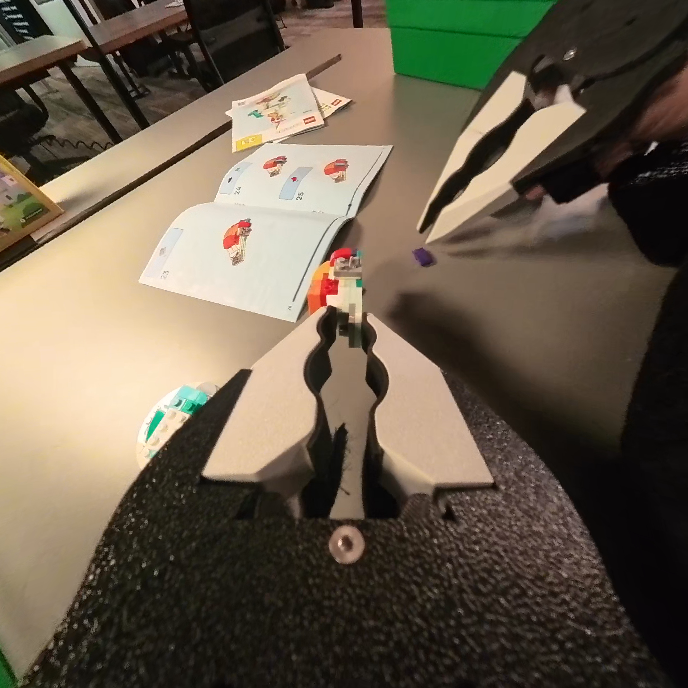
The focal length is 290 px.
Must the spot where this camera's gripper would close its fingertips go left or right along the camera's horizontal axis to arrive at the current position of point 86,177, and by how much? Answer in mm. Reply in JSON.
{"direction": "left", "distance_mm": 377}

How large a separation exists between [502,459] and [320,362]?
2.42 inches

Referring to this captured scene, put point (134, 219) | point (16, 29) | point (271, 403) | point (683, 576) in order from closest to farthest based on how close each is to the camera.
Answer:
1. point (271, 403)
2. point (683, 576)
3. point (134, 219)
4. point (16, 29)

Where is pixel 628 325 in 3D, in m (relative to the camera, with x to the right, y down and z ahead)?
(0.170, -0.011, 0.173)

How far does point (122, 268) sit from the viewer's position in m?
0.29

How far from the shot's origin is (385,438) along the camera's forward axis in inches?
2.85

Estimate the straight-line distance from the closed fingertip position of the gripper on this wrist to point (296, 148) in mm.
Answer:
313

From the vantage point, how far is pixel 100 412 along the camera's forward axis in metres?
0.20

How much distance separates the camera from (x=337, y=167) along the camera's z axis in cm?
31.2

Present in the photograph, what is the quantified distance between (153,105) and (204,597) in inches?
168.40

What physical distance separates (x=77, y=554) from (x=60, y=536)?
1.8 cm

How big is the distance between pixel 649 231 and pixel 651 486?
0.17 m

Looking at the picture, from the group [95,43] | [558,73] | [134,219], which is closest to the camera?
[558,73]

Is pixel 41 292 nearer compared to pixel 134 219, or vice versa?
pixel 41 292

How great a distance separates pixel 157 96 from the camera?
311.6cm

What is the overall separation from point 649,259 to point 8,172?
612 millimetres

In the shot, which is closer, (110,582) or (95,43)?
(110,582)

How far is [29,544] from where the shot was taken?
0.16 m

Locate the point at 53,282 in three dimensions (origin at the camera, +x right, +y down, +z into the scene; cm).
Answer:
(-29.7, -6.3, 29.6)

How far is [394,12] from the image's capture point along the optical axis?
1.206ft

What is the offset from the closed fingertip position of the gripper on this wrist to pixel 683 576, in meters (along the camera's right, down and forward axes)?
(0.132, 0.106, -0.040)

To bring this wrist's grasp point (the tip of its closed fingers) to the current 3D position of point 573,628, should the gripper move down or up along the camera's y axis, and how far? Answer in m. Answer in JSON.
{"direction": "down", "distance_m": 0.056}

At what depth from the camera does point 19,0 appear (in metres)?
3.97

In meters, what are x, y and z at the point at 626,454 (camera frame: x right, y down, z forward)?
(0.136, 0.054, 0.139)

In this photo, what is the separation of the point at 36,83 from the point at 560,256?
7297 millimetres

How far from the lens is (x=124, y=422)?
0.20 m

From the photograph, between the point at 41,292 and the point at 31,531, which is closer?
the point at 31,531
